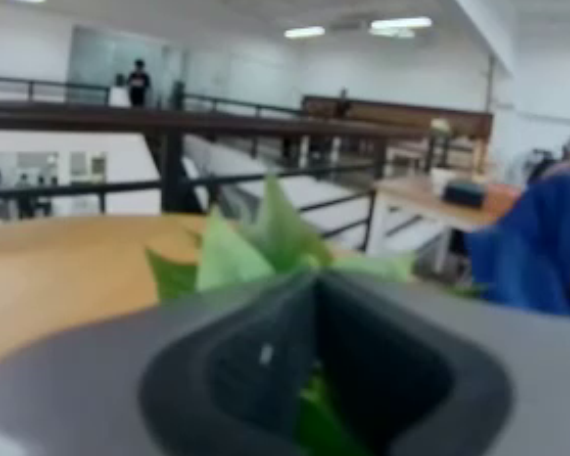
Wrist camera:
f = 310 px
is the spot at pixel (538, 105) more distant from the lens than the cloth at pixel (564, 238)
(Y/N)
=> Y
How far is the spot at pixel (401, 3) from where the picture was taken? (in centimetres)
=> 417.7 cm
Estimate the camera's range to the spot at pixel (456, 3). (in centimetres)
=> 182.7 cm
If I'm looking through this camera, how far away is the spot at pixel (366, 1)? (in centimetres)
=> 445.5 cm
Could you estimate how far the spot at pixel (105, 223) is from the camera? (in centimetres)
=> 68.3 cm
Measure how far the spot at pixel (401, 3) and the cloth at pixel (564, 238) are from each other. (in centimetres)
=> 591.0 cm
